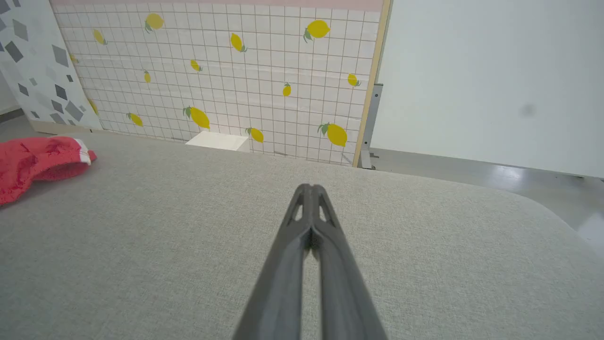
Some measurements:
the surface at 556,109 camera distance	86.4 cm
farther item, the surface at 104,128 vs the surface at 168,309	The surface at 104,128
the surface at 364,79 depth from viewpoint	79.0 cm
line length the surface at 145,33 to the surface at 104,128	59.4 cm
measured depth of the surface at 145,33	84.5 cm
